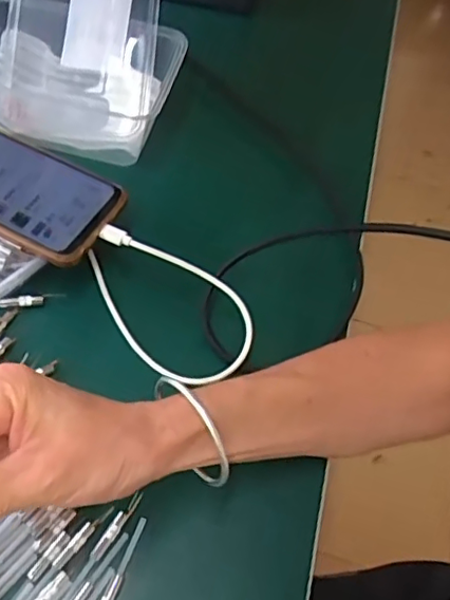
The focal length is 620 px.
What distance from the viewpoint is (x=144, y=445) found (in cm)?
27.9

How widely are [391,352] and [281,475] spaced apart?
3.72 inches

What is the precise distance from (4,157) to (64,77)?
143mm

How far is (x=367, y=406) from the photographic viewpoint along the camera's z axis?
13.95 inches

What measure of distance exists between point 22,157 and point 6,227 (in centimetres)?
6.4

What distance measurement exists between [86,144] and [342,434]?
31.0 centimetres

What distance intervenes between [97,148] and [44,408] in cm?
29.9

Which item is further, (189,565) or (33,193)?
(33,193)

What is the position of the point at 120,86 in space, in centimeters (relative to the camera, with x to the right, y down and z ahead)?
(-8.9, -18.2, 53.0)

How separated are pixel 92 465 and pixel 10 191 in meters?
0.23

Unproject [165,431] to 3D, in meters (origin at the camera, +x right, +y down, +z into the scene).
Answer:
(-0.028, 0.061, 0.288)

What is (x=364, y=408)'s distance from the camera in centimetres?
35.4

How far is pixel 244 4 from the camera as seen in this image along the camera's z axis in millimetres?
682

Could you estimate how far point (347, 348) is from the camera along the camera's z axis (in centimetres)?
36.5

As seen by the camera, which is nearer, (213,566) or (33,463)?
(33,463)

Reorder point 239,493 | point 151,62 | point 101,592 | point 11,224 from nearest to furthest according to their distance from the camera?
point 101,592 → point 239,493 → point 11,224 → point 151,62

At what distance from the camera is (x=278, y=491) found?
35.8cm

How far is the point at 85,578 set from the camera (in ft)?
1.03

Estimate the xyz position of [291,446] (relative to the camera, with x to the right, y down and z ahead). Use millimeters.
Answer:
(35, 80, 341)

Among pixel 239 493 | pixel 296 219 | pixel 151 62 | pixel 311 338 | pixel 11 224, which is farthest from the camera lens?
pixel 296 219

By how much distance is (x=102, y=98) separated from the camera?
1.761 feet

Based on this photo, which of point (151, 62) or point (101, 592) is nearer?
point (101, 592)

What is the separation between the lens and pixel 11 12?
1.685 ft
